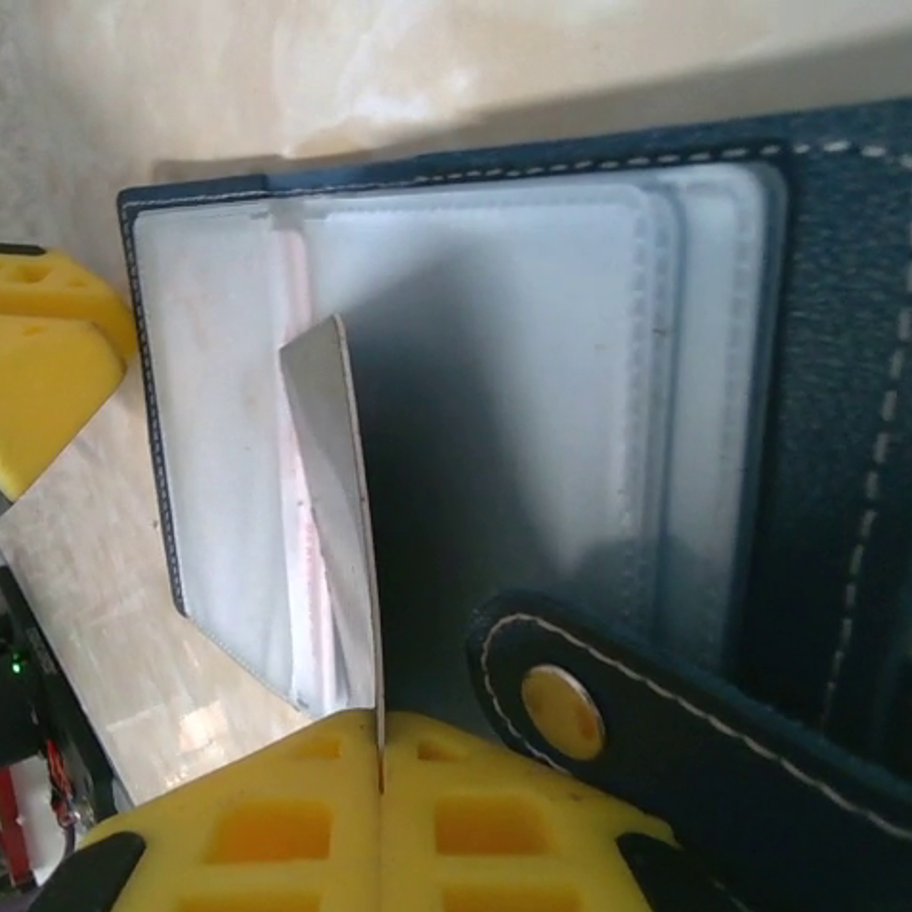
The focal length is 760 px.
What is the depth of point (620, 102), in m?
0.07
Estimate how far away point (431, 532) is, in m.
0.10
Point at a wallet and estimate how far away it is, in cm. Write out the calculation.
Pixel: (658, 362)
Endpoints: (551, 142), (626, 797)
Size in pixels = √((626 − 551)² + (797 − 142)²) = 659 px
Real size ≈ 6.5 cm
Depth = focal length × real size / size in pixels = 760 × 6.5 / 659 = 7.5 cm
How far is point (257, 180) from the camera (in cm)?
12.8
